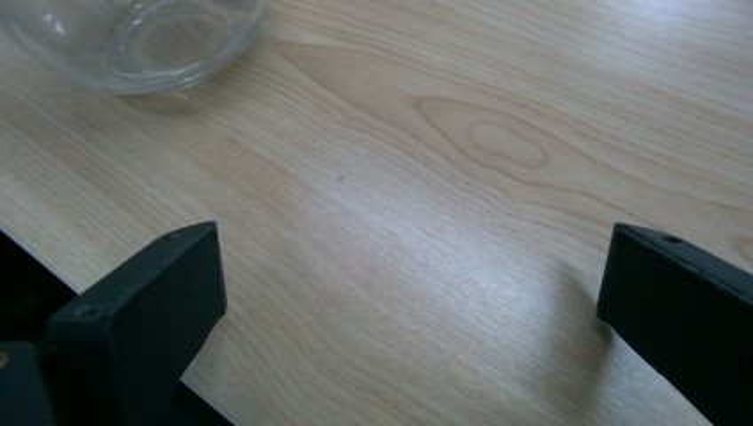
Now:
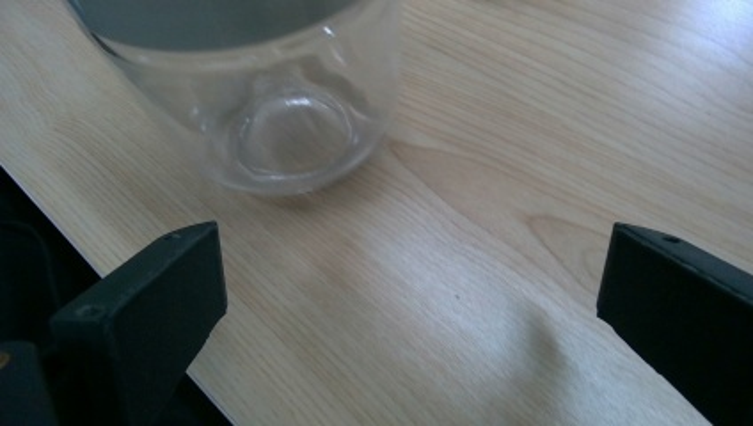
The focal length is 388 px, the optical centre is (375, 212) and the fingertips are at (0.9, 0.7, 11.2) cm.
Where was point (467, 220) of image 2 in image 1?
[353, 108]
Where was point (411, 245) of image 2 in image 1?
[295, 136]
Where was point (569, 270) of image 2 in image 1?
[454, 144]
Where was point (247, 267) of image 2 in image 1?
[125, 172]
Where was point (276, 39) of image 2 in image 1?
out of view
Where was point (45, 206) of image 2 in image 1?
out of view
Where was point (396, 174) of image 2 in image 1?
[283, 72]
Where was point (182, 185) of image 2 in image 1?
[54, 102]
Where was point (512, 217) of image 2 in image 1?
[399, 101]
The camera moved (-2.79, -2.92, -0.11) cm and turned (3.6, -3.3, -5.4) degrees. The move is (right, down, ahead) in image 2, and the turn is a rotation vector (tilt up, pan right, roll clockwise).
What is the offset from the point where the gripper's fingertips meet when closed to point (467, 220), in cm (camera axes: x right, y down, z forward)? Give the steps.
In image 1: (353, 108)
Lens distortion: small
Corrected for the turn = (353, 108) rotated by (-3.6, 3.3, 5.4) degrees = (384, 133)
Shift in y = 133 − 220 = -87 px
Pixels from centre = 133 − 212 = -79 px
Depth = (focal length × move down − pixels from centre × move ahead) ÷ shift = (388 × (-2.92) − (-79) × (-0.11)) ÷ (-87) = (-1132.96 − 8.69) ÷ (-87) = -1141.65 ÷ (-87) = 13.1 cm
Right of the camera = (x − centre x) × depth ÷ focal length = (467 − 375) × 13.1 ÷ 388 = 3.1 cm
Down from the camera = (y − centre y) × depth ÷ focal length = (220 − 212) × 13.1 ÷ 388 = 0.3 cm
From the fingertips = (right, down, depth) − fingertips = (3.1, 0.3, 13.1) − (0.9, 0.7, 11.2) = (2.2, -0.4, 1.9) cm
Would the fingertips close on that exact spot? no
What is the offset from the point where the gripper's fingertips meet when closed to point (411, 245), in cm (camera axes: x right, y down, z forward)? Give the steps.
In image 1: (295, 136)
Lens distortion: small
Corrected for the turn = (295, 136) rotated by (-3.6, 3.3, 5.4) degrees = (325, 156)
Shift in y = 156 − 245 = -89 px
Pixels from centre = 156 − 212 = -56 px
Depth = (focal length × move down − pixels from centre × move ahead) ÷ shift = (388 × (-2.92) − (-56) × (-0.11)) ÷ (-89) = (-1132.96 − 6.16) ÷ (-89) = -1139.12 ÷ (-89) = 12.8 cm
Right of the camera = (x − centre x) × depth ÷ focal length = (411 − 375) × 12.8 ÷ 388 = 1.2 cm
Down from the camera = (y − centre y) × depth ÷ focal length = (245 − 212) × 12.8 ÷ 388 = 1.1 cm
From the fingertips = (right, down, depth) − fingertips = (1.2, 1.1, 12.8) − (0.9, 0.7, 11.2) = (0.3, 0.4, 1.6) cm
Would the fingertips close on that exact spot? maybe
